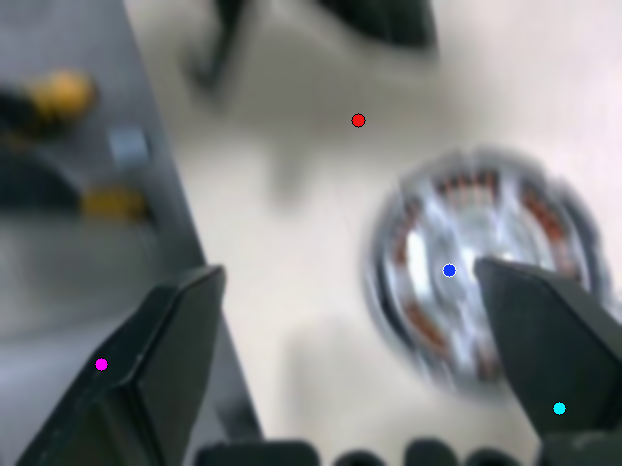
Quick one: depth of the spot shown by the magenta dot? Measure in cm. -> 6.1
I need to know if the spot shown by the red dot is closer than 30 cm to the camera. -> Yes
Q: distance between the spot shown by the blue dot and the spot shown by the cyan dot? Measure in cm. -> 10.8
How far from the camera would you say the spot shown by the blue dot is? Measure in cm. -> 17.5
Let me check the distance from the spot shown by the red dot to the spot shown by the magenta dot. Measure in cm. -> 15.6
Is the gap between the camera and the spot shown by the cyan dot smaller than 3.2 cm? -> No
